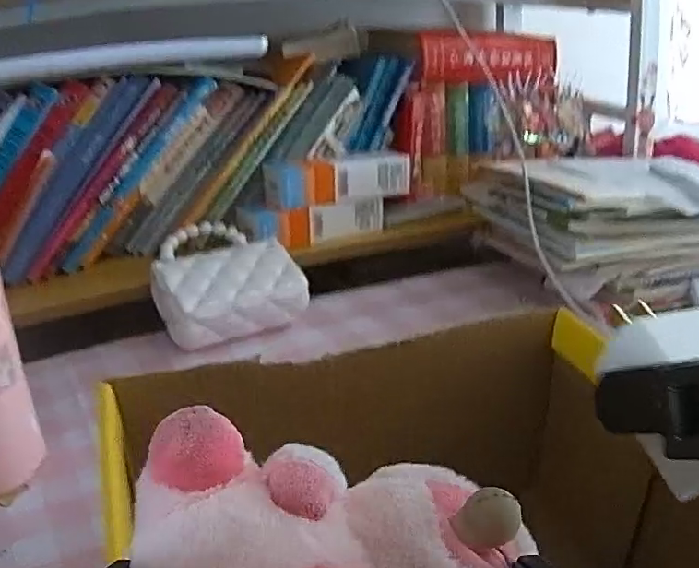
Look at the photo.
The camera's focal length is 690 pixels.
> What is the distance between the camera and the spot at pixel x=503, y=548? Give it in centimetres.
Close to 13 cm.
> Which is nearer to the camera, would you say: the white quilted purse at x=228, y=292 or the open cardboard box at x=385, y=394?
The open cardboard box is closer to the camera.
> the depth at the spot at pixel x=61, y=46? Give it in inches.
Estimated at 24 in.
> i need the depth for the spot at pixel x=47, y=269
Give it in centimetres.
The spot at pixel x=47, y=269 sits about 63 cm away.
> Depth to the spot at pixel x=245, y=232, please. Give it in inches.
Close to 27 in.
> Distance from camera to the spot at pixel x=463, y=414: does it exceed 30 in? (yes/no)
No.
